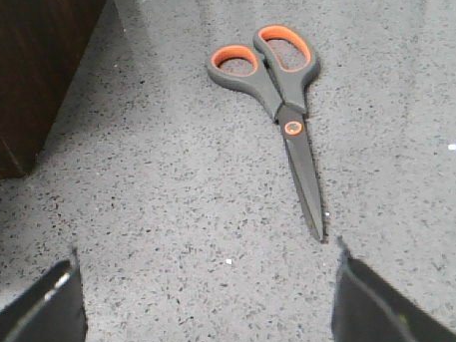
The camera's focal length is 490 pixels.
> Is the scissors leftward or rightward of the gripper?
Hmm, right.
> In this picture, how far from the camera is the scissors, in centimetres?
Roughly 33.1 centimeters.
